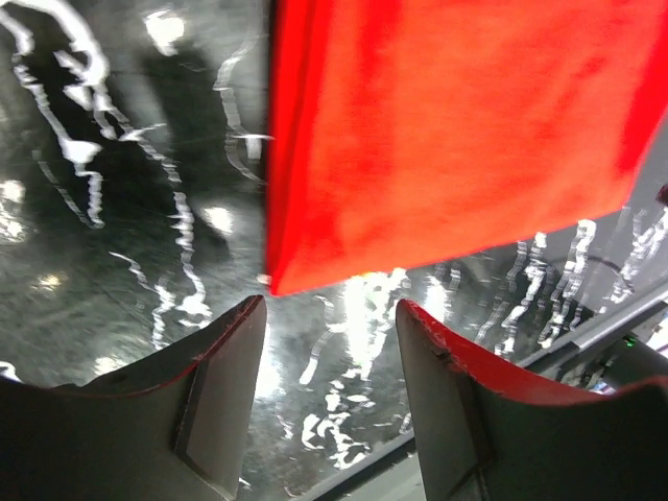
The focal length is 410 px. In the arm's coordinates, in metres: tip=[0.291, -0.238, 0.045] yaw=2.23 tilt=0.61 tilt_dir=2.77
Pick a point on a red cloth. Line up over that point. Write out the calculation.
Red cloth: at (444, 129)
Where the gripper would land: (296, 268)
Error right in the image ≈ 0.070 m
Error up in the image ≈ 0.050 m
Image right, in the arm's axes = (cos(yaw), sin(yaw)) = (cos(2.23), sin(2.23)) = (-0.612, 0.790)
Image up, in the arm's axes = (-sin(yaw), cos(yaw)) = (-0.790, -0.612)
Move = error right · image right + error up · image up = 0.070 · (-0.612, 0.790) + 0.050 · (-0.790, -0.612) = (-0.082, 0.025) m
New position = tip + move = (0.291, -0.238) + (-0.082, 0.025) = (0.209, -0.213) m
Length of the move = √((-0.082)² + 0.025²) = 0.086 m
Lined up before moving (within 0.02 m)? 0.086 ≥ 0.02, so no
